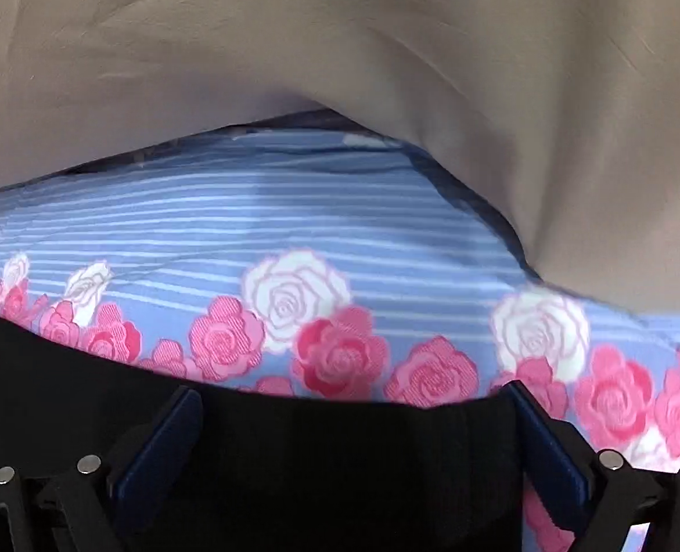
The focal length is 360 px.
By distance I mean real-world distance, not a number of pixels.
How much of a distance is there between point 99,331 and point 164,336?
1.17 inches

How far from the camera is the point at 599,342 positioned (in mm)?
85

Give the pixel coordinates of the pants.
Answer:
[337, 486]

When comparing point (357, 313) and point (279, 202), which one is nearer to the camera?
point (357, 313)

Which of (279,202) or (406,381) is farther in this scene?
(279,202)

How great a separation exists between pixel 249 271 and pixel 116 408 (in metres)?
0.062

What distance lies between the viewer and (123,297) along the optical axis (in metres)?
0.106

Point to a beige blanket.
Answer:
(349,51)

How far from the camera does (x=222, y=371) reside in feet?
0.307

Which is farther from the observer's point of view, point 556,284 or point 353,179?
point 353,179

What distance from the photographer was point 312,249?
10.7 cm

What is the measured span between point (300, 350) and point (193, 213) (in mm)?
65

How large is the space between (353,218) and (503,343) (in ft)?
0.192

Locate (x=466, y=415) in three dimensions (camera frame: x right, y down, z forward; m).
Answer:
(0.032, 0.035, 0.081)

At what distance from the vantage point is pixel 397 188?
11.5 cm

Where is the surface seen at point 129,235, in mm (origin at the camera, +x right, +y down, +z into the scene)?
(-80, -16, 119)

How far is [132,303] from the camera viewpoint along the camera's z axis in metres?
0.105

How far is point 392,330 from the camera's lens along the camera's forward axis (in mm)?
93

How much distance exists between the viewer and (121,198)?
5.14 inches
